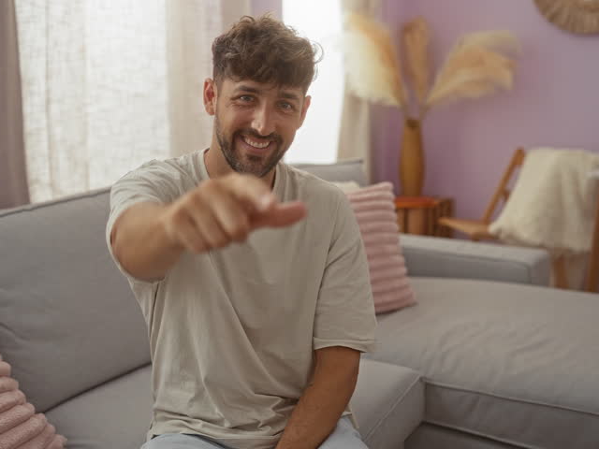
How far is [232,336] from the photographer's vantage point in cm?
117

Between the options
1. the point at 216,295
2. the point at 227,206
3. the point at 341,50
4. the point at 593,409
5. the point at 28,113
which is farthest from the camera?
the point at 341,50

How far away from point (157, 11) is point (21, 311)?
4.13 feet

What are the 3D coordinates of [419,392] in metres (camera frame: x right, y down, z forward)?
(0.32, 0.45, 1.78)

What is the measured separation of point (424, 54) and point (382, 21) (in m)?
0.31

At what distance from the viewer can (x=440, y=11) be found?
3.87 meters

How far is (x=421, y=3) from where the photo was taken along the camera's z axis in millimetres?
3923

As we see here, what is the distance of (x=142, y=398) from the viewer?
1.57 m

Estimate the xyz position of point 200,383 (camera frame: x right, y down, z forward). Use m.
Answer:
(-0.18, 0.28, 1.17)

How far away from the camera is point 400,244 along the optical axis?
8.31 ft

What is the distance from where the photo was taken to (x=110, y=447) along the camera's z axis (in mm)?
1360

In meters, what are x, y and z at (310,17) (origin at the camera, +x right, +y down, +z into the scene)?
(0.05, -1.02, 3.28)

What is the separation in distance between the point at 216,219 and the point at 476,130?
11.2 feet

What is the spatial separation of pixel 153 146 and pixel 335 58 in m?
1.46

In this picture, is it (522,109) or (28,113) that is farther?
(522,109)

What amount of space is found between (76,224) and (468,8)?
283 centimetres

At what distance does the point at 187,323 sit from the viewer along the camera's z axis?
116 cm

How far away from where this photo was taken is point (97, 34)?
83.4 inches

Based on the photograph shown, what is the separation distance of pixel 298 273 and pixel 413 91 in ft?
9.90

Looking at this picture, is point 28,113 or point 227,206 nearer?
point 227,206

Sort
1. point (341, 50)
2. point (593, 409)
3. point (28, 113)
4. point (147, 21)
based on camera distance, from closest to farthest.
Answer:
point (593, 409) < point (28, 113) < point (147, 21) < point (341, 50)

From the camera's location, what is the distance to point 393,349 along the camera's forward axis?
6.32ft

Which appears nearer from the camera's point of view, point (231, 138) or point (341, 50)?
point (231, 138)
